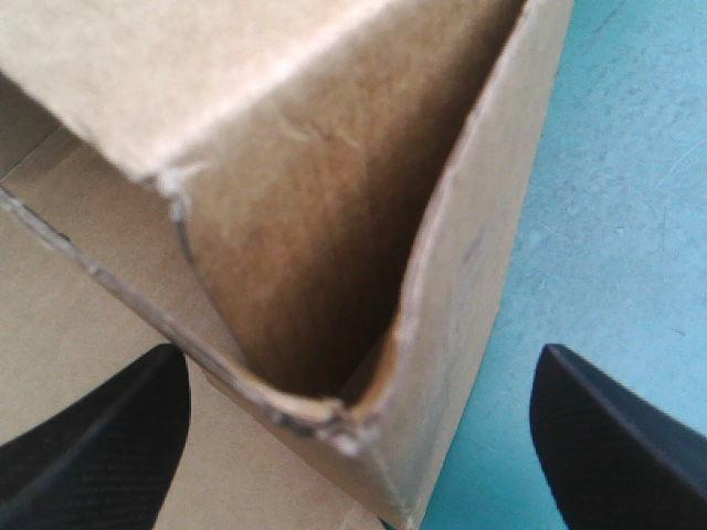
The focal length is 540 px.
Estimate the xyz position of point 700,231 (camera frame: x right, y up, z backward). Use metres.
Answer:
(0.154, 0.003, -0.244)

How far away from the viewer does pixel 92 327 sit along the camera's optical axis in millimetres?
278

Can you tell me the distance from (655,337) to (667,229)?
50 mm

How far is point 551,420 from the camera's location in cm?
11.1

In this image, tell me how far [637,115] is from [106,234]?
0.918ft

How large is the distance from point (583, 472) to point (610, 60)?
0.806 ft

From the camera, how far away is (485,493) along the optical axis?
221mm

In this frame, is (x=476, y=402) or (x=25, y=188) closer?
(x=476, y=402)

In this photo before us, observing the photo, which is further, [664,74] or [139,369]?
[664,74]

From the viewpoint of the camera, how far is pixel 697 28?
0.28m

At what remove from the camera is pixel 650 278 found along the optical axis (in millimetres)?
240

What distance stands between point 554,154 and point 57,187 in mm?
271

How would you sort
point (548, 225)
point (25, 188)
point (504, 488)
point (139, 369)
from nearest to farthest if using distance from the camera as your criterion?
1. point (139, 369)
2. point (504, 488)
3. point (548, 225)
4. point (25, 188)

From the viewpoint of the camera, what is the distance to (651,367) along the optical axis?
0.746 feet

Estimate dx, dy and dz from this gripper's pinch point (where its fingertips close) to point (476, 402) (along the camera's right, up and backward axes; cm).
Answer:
(5.1, -3.8, -11.1)

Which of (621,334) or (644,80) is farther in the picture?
(644,80)

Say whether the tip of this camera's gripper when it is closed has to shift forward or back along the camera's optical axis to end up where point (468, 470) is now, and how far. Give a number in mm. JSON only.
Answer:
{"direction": "forward", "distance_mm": 102}

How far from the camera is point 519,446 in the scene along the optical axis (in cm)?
22.5

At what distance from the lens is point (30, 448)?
7.8 cm

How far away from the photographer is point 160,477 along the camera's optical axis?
0.11 meters

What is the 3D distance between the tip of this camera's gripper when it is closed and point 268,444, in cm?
13.7

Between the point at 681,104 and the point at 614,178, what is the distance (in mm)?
52

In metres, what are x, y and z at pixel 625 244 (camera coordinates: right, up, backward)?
(0.123, -0.002, -0.248)

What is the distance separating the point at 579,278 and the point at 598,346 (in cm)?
3.0

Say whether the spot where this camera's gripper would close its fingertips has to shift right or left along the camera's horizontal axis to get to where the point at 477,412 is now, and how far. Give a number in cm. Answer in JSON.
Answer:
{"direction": "right", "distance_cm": 5.2}

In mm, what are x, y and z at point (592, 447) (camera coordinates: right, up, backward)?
(41, -36, -95)

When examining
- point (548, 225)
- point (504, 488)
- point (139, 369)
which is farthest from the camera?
point (548, 225)
